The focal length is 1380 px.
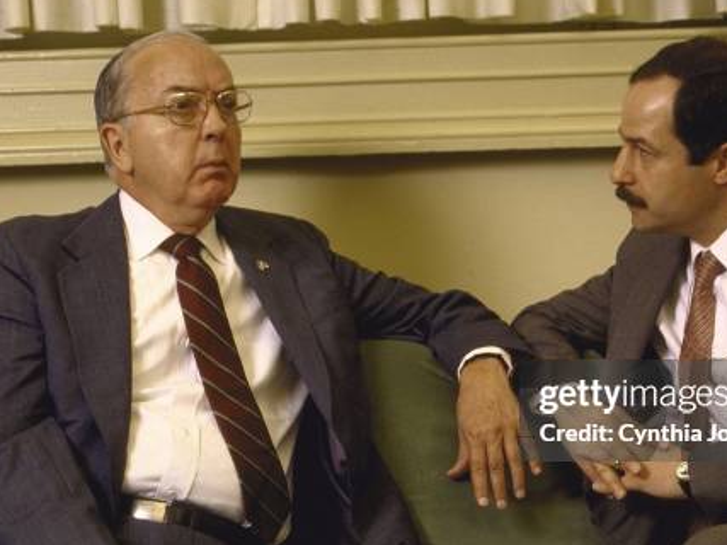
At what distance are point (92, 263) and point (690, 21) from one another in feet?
4.37

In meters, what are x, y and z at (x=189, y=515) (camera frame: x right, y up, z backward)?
(-0.26, -0.37, -2.09)

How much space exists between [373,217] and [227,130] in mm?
586

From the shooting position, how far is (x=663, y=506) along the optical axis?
7.34 feet

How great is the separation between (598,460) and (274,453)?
520 mm

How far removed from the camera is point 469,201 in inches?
109

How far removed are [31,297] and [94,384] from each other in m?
0.18

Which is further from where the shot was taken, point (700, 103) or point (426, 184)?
point (426, 184)

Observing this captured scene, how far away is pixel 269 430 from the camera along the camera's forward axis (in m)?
2.22

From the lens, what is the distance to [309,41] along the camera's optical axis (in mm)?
2740

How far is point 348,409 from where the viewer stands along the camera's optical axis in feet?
7.33

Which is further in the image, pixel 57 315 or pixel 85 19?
pixel 85 19

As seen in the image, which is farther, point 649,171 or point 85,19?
point 85,19

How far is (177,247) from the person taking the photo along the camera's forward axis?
2255 mm

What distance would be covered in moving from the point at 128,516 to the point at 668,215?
3.22 feet

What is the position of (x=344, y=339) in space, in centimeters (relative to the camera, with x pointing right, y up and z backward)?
(-3, -11, -229)

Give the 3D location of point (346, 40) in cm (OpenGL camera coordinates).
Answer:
(-3, 46, -276)

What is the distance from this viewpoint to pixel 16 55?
2720 millimetres

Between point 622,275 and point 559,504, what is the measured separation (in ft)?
1.35

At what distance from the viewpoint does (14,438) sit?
2039mm

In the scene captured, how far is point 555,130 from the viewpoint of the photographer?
269 centimetres
